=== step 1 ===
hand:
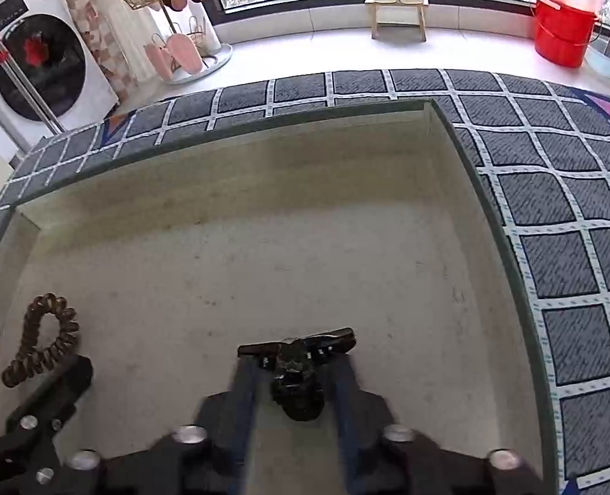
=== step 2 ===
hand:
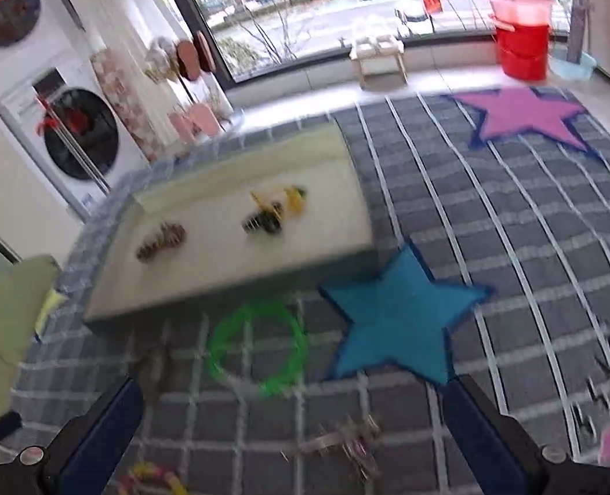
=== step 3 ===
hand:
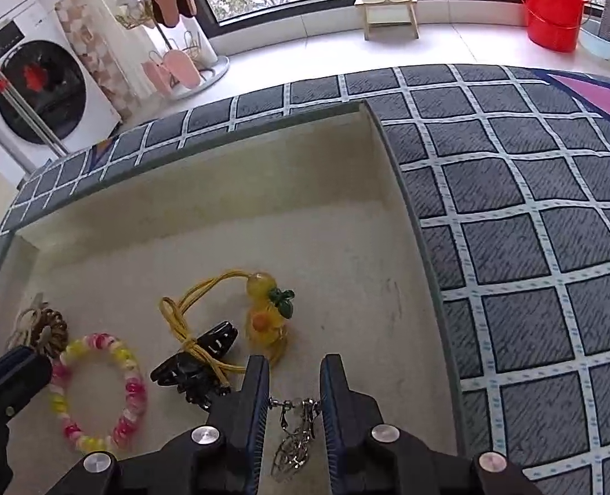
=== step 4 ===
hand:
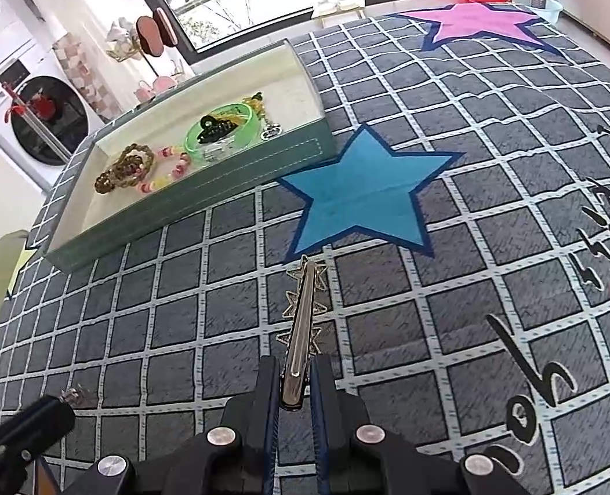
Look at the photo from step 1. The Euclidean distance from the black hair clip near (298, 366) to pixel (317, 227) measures 2.9 inches.
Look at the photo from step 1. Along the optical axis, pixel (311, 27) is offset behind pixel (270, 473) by 57.0 inches.
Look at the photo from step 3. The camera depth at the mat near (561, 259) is 5.3 inches.
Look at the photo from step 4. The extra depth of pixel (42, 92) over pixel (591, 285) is 44.0 inches.
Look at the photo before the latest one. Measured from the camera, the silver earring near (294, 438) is 4.7 inches away.
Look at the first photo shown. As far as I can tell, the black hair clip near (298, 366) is 4.4 inches from the camera.
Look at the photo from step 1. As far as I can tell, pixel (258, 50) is 60.8 inches from the camera.
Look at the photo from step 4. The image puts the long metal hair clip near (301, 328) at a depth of 5.1 inches.
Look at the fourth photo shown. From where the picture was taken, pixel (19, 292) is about 13.1 inches away.
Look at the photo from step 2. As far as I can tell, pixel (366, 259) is 10.2 inches from the camera.
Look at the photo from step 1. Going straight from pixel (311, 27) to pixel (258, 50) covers 11.7 inches.
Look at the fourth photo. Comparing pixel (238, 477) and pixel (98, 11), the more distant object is pixel (98, 11).
